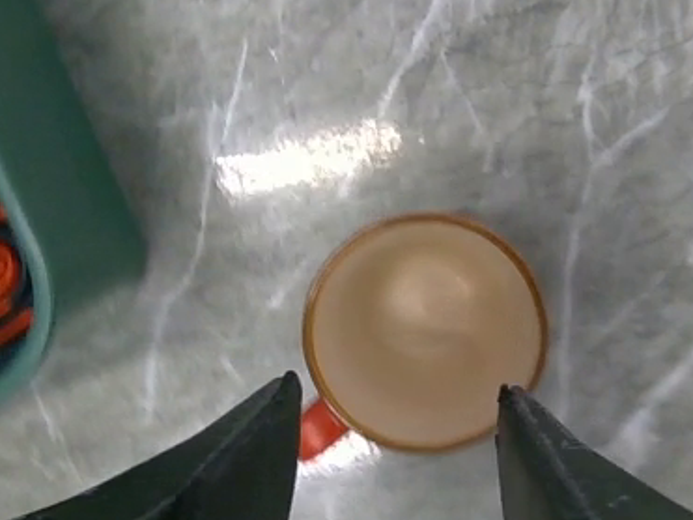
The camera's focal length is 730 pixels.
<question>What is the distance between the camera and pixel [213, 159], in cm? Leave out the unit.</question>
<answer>24.8</answer>
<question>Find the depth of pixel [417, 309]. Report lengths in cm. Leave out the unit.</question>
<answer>19.1</answer>
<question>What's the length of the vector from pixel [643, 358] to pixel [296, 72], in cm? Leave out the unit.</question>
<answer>15.0</answer>
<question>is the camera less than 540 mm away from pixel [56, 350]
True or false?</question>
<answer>true</answer>
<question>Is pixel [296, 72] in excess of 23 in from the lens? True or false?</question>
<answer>false</answer>
